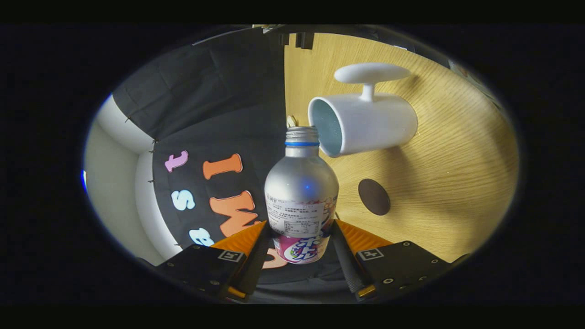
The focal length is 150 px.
Input: Tell me how wide the silver aluminium bottle is. Tell me briefly.
Output: Probably around 5.6 cm.
Input: In the actual world, the small dark round coaster at (374,197) is how far from the white ceramic mug at (364,122)? Tell me briefly.
Output: Just about 16.1 cm.
